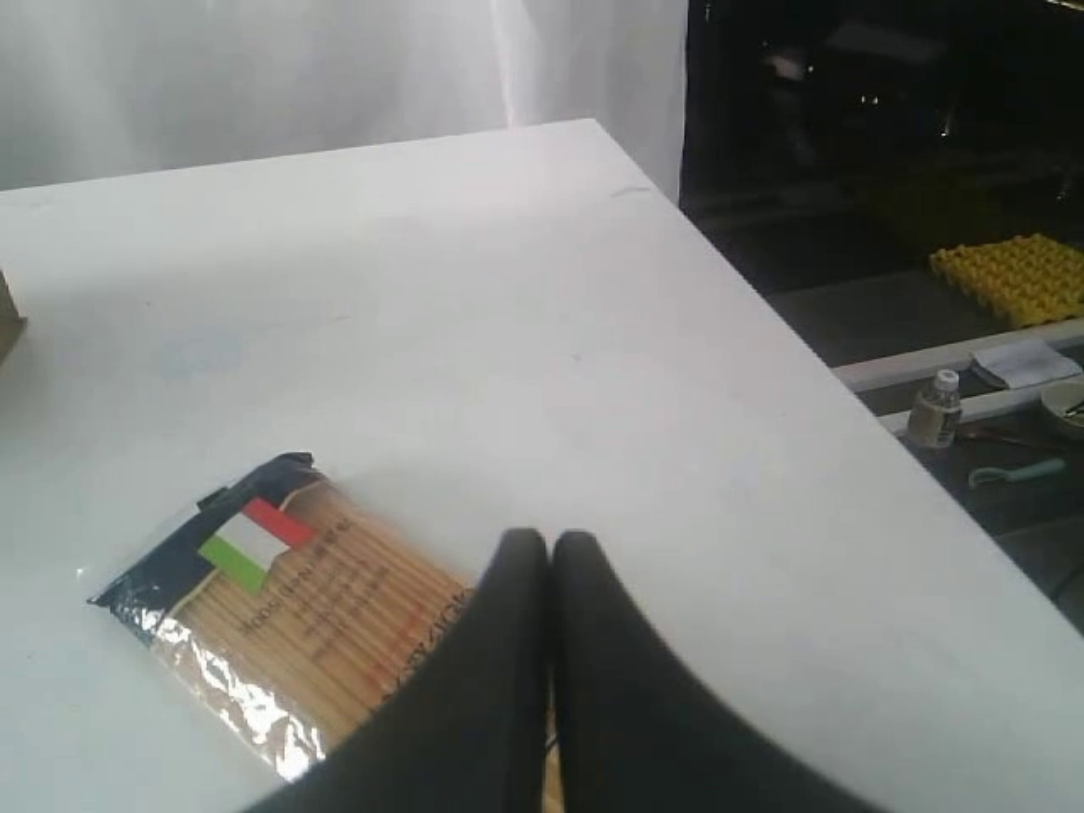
Question: Please, the length of the small bottle at pixel <935, 414>?
A) 2 inches B) 8 inches C) 4 inches
Answer: C

Question: If you measured from the camera, would the small bottle at pixel <935, 414> or the long Italian-flag pasta packet at pixel <283, 602> be closer?
A) the long Italian-flag pasta packet B) the small bottle
Answer: A

Question: What's the straight distance from the small bottle at pixel <935, 414> over to the long Italian-flag pasta packet at pixel <283, 602>?
A) 36 inches B) 67 inches
Answer: A

